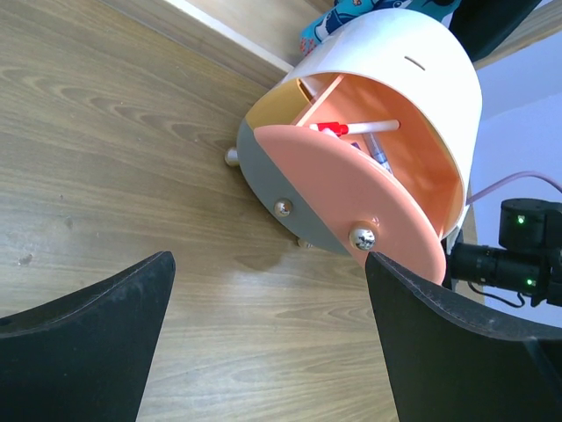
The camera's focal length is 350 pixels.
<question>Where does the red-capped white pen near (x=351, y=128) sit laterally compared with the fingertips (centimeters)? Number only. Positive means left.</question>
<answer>-6.7</answer>
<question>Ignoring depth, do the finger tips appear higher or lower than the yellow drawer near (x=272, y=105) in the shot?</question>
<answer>lower</answer>
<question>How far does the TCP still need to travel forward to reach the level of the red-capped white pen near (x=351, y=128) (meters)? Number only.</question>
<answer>0.172</answer>
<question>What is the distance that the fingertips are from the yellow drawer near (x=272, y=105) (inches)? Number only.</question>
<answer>8.2</answer>
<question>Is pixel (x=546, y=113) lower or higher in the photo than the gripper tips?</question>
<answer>higher</answer>
